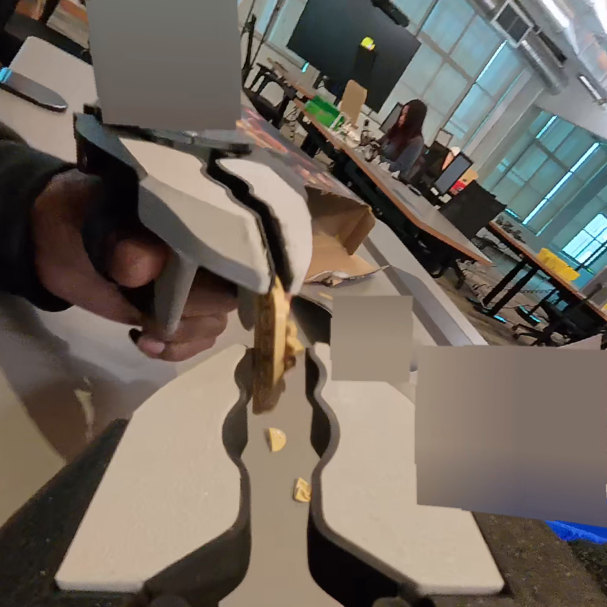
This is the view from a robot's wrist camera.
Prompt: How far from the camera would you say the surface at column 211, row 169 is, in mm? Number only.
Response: 202

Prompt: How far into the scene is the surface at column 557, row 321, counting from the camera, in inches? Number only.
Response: 174.6

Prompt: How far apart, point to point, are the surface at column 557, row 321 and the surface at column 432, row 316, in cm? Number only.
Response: 436.8

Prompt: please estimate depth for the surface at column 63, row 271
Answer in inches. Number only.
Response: 8.8

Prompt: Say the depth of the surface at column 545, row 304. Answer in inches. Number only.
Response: 186.3

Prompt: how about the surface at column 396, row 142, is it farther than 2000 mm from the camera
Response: Yes

